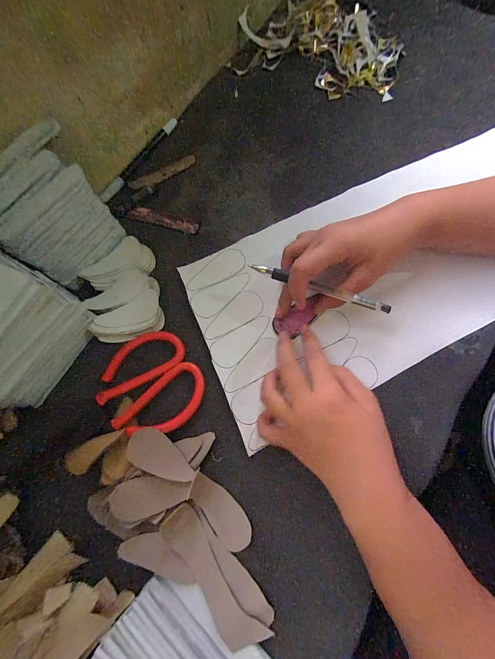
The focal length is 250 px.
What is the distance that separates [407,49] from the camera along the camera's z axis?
1.130ft

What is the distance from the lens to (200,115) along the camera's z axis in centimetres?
34.5

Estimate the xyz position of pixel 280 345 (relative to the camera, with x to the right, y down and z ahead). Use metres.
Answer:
(0.030, 0.016, 0.231)

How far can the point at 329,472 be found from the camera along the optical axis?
19.7 centimetres

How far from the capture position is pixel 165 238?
0.296 meters

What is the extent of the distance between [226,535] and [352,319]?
23.1 centimetres

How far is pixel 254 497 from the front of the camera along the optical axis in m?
0.212

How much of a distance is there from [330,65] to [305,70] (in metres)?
0.032

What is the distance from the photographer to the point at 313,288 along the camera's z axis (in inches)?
9.15

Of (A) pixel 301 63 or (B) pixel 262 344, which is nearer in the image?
(B) pixel 262 344

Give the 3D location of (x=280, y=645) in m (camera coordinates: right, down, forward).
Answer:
(0.025, 0.247, 0.183)

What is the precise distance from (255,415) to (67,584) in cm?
19.9

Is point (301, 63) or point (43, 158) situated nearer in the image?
point (43, 158)

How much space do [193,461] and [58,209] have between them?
0.258m

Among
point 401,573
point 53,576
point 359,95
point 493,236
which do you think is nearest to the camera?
point 401,573

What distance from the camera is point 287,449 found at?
0.697 ft

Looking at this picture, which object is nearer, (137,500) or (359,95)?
(137,500)

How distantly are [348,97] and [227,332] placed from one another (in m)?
0.358

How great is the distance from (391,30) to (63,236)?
493 mm

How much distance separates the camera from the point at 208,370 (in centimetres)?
25.0

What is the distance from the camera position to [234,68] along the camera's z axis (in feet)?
1.173

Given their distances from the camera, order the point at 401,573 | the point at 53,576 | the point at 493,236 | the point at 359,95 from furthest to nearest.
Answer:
the point at 359,95, the point at 493,236, the point at 53,576, the point at 401,573

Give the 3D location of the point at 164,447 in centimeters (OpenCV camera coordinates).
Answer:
(-7.6, 11.0, 22.6)
